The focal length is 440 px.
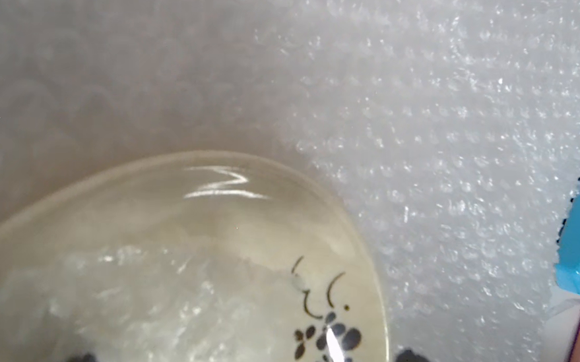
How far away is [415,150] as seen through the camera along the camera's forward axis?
0.165 meters

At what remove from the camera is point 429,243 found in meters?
0.190

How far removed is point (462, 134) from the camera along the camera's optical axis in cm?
18.8

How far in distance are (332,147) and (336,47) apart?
28mm

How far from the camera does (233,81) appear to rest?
10.5cm

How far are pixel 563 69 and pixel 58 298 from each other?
28.1 cm

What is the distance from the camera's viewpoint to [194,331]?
0.374ft

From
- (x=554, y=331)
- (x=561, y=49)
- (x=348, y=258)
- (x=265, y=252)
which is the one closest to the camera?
(x=265, y=252)

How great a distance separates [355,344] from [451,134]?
0.084m

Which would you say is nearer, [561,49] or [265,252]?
[265,252]

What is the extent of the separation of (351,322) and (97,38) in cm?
11.4

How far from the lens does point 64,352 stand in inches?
3.65

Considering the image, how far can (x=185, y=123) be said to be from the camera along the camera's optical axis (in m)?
0.098

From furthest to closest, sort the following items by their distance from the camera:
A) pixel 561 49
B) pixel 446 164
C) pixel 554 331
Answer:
pixel 554 331 > pixel 561 49 > pixel 446 164

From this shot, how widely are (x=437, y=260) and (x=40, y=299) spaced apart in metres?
0.157

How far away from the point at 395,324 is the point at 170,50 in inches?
5.49

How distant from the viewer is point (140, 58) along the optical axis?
0.287 feet

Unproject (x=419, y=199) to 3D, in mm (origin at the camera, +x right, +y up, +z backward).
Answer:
(48, -5, -176)

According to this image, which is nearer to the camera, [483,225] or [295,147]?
[295,147]

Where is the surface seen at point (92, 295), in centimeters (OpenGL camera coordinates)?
(-4.3, -2.3, -9.4)

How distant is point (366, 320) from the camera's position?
156mm

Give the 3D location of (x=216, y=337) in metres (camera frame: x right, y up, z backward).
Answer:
(-0.020, -0.037, -0.119)

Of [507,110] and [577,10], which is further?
[577,10]
